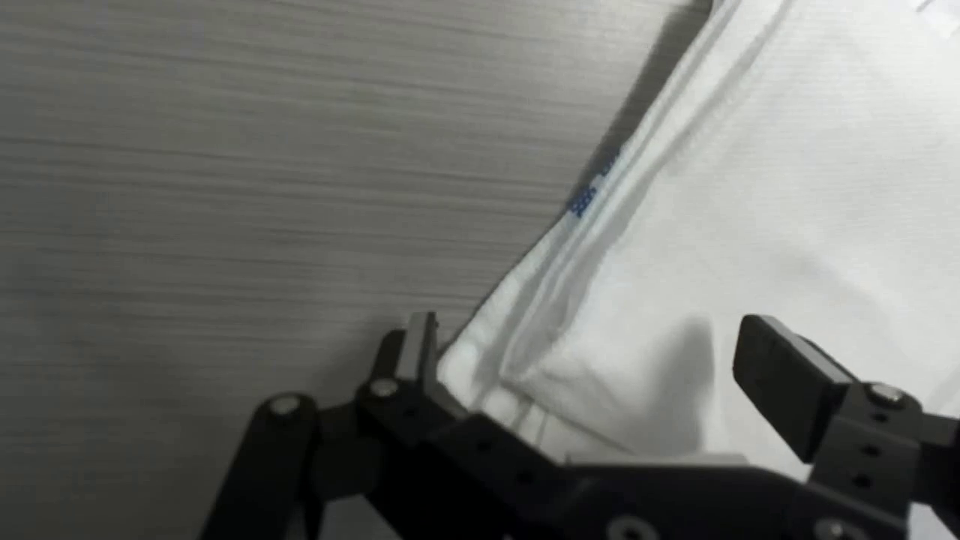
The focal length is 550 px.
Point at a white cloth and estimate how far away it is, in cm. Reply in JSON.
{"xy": [775, 205], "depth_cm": 16.5}
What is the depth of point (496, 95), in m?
0.16
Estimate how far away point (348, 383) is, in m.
0.17
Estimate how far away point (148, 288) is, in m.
0.15
